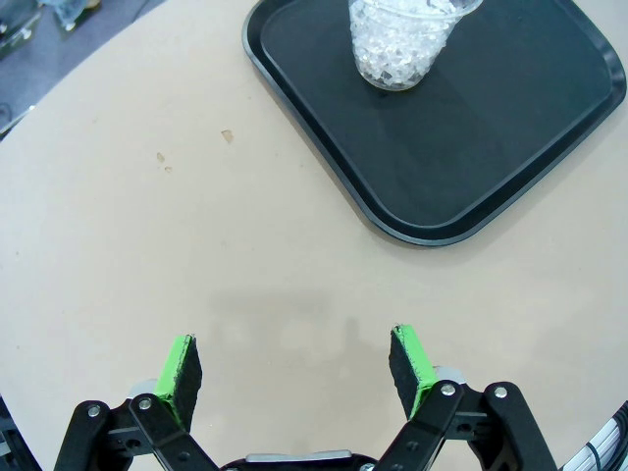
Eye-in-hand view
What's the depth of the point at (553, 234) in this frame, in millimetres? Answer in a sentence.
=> The camera is separated from the point at (553, 234) by 237 millimetres.
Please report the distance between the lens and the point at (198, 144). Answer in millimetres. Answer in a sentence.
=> Along the camera's viewing axis, the point at (198, 144) is 265 millimetres out.
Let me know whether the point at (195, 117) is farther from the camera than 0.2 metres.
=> Yes.
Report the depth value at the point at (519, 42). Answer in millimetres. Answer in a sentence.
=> The point at (519, 42) appears at a camera distance of 253 millimetres.
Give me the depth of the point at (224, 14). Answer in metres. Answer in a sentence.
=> Seen from the camera, the point at (224, 14) lies at a depth of 0.278 metres.
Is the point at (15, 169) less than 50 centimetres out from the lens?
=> Yes.
